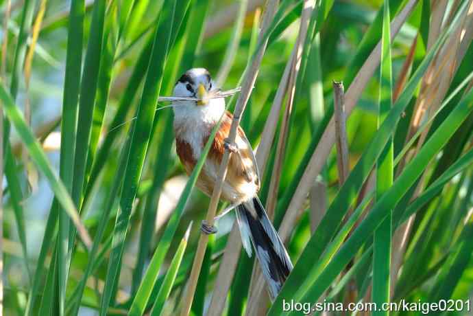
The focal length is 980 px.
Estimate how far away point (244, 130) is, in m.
0.749
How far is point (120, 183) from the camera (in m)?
0.595
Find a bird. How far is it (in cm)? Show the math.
Pixel: (236, 175)
Edge pixels: (182, 76), (281, 286)
Size in the image = √((281 - 182)² + (286 - 76)²) = 232 px
True size ≈ 17.9 cm
Depth = focal length × true size / size in the image = 980 × 17.9 / 232 = 75.6 cm
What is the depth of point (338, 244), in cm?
56.1
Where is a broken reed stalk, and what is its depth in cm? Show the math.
Pixel: (340, 130)
Edge pixels: (337, 82), (347, 216)
Size in the image = √((347 - 337)² + (216 - 82)²) = 134 px
True size ≈ 9.0 cm
Depth = focal length × true size / size in the image = 980 × 9.0 / 134 = 65.8 cm
